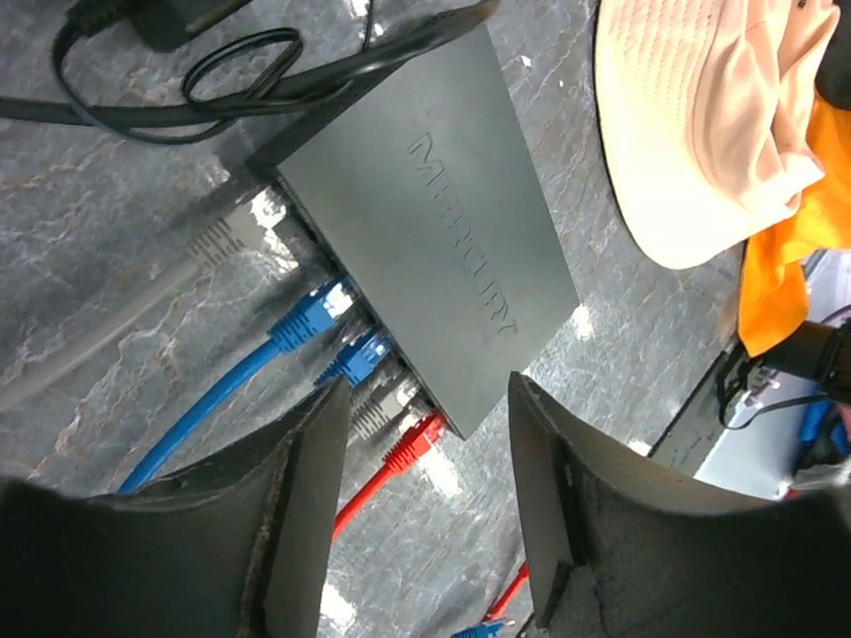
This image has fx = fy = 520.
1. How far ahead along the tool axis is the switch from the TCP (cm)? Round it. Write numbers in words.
eight centimetres
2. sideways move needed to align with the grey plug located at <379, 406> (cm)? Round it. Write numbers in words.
two centimetres to the left
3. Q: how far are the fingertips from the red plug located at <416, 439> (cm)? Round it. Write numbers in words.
ten centimetres
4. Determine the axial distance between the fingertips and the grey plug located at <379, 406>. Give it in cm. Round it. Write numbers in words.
three centimetres
